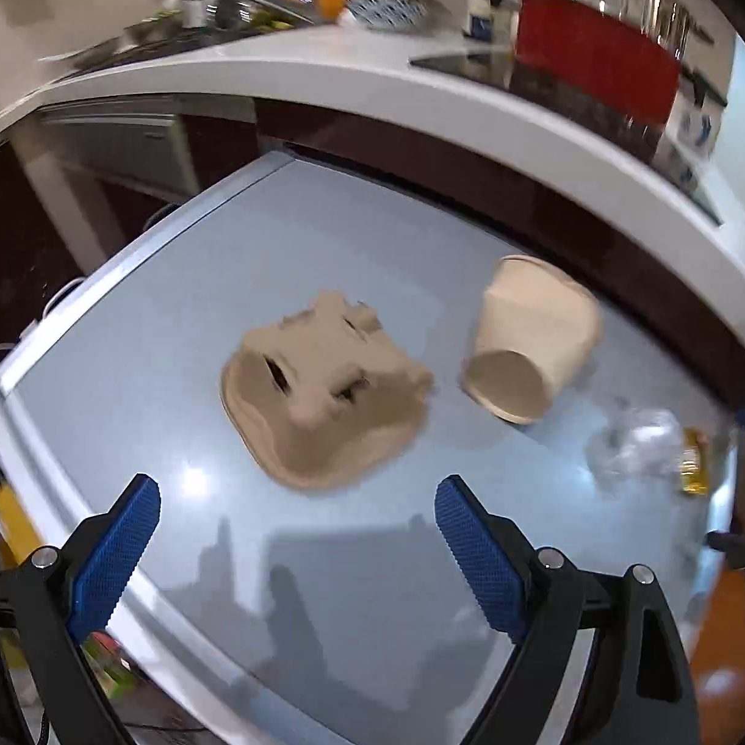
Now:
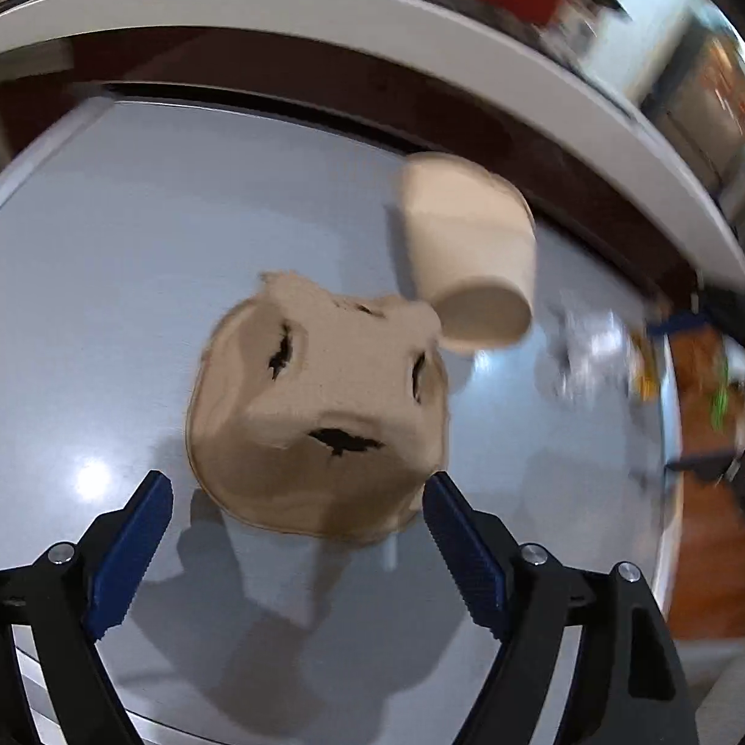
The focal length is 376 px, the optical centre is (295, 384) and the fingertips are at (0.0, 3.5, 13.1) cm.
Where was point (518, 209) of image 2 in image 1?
[582, 307]
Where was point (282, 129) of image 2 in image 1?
[423, 211]
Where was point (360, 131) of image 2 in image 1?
[491, 224]
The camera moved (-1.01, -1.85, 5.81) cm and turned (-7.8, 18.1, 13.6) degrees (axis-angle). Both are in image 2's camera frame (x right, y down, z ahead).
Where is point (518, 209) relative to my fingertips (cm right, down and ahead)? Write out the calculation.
Same point in image 1: (582, 307)
Lens distortion: too large to triangulate
Estimated depth: about 14.5 cm
Right of the camera: about 10.9 cm
Down from the camera: about -8.5 cm
Offset = (right, down, depth) - fingertips = (10.9, -8.5, 14.5) - (0.0, 3.5, 13.1) = (10.9, -12.0, 1.4) cm
Between the fingers? no
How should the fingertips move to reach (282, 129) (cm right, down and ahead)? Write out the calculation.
Same point in image 1: (423, 211)
Lens distortion: too large to triangulate
Estimated depth: about 23.0 cm
Right of the camera: about -0.9 cm
Down from the camera: about -18.7 cm
Offset = (right, down, depth) - fingertips = (-0.9, -18.7, 23.0) - (0.0, 3.5, 13.1) = (-0.9, -22.2, 9.9) cm
Between the fingers? no
